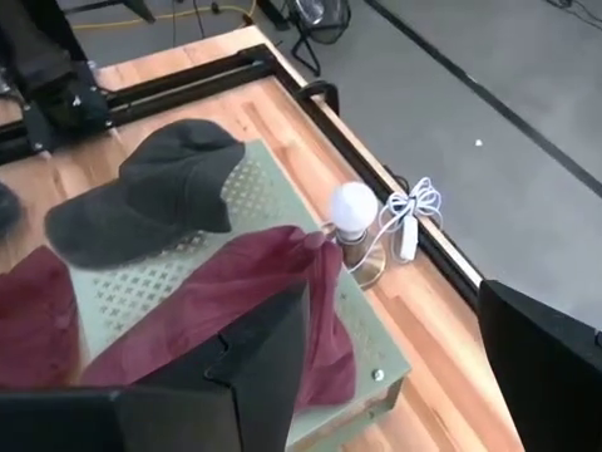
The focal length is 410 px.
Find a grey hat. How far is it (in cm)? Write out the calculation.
Position in the image: (116, 225)
Edge pixels: (45, 225), (235, 166)
Apparent size = √((235 − 45)² + (225 − 166)²) = 199 px
Actual size ≈ 19.4 cm
Depth = focal length × actual size ÷ apparent size = 410 × 19.4 ÷ 199 = 40.0 cm
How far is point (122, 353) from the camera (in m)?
0.275
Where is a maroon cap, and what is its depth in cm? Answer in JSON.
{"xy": [274, 258], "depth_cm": 28.7}
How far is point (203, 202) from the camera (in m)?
0.376
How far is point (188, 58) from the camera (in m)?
0.811
